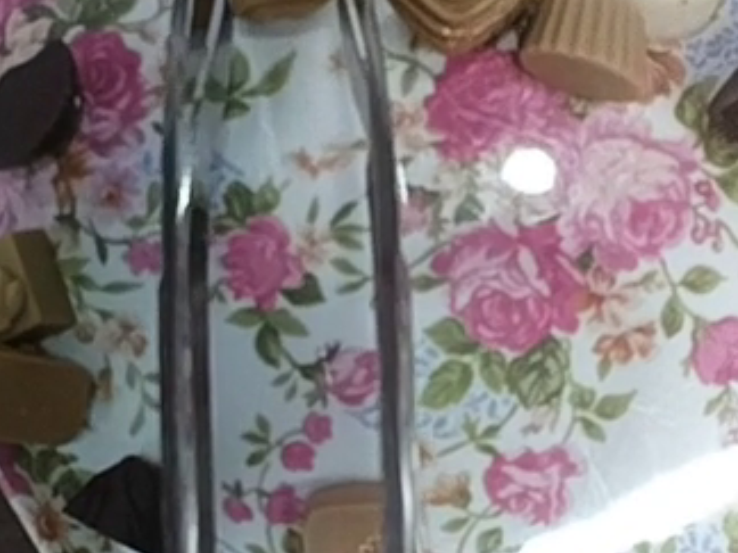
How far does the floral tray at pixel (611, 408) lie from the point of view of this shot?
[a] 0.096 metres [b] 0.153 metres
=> [b] 0.153 metres
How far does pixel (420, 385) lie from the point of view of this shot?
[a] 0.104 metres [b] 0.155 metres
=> [b] 0.155 metres
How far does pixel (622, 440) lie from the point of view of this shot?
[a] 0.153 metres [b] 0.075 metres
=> [a] 0.153 metres
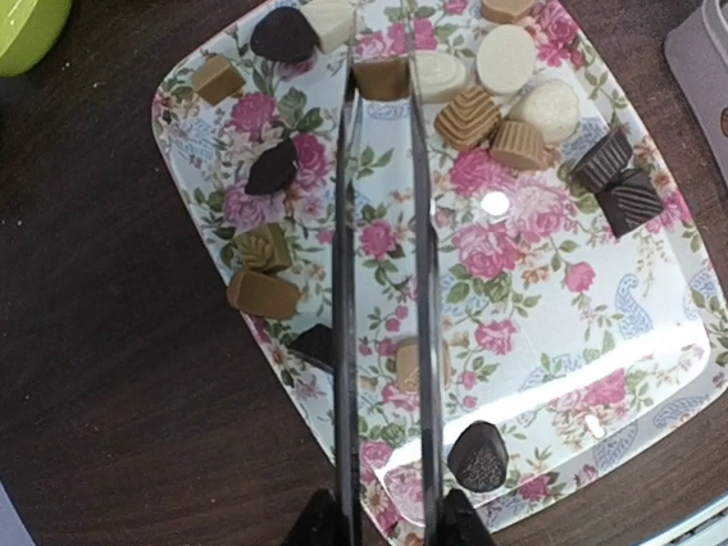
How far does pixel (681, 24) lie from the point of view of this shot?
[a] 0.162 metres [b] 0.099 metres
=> [a] 0.162 metres
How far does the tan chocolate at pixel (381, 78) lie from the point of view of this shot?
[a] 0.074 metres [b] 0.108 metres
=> [b] 0.108 metres
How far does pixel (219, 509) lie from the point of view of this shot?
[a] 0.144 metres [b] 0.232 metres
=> [b] 0.232 metres
